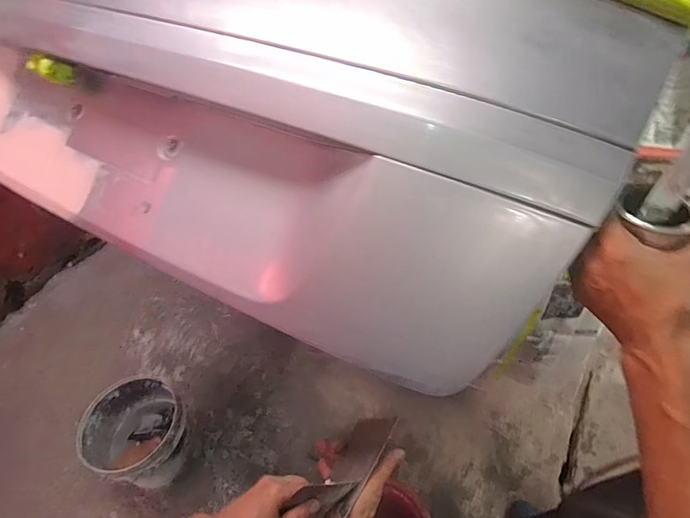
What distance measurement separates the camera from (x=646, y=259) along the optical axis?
348 millimetres

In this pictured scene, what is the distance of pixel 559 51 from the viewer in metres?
0.35

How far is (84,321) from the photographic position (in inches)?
67.36

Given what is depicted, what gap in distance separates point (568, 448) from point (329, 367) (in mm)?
919

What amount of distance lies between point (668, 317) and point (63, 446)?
2036mm

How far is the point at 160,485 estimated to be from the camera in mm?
1329

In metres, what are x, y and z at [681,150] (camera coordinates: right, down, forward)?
(0.304, -0.098, 0.364)

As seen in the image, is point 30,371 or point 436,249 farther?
point 30,371

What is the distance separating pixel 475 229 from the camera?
37.9cm

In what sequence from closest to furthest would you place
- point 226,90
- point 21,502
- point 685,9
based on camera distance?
point 685,9, point 226,90, point 21,502

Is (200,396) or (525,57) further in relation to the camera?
(200,396)

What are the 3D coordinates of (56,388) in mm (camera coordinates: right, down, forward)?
(-1155, 519, 1616)

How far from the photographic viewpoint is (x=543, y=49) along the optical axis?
0.36 metres

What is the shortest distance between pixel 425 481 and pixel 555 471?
45.2cm

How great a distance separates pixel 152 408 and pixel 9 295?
125.9 centimetres

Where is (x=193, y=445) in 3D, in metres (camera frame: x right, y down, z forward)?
(-0.519, 0.637, 1.381)

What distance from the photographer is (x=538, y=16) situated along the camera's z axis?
1.165ft

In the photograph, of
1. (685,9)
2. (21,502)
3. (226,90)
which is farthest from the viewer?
(21,502)

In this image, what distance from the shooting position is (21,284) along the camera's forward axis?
204.5 cm

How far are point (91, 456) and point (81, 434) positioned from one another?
11.6 cm

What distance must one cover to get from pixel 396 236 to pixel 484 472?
51.19 inches

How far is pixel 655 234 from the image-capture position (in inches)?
14.17

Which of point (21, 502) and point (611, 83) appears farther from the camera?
point (21, 502)
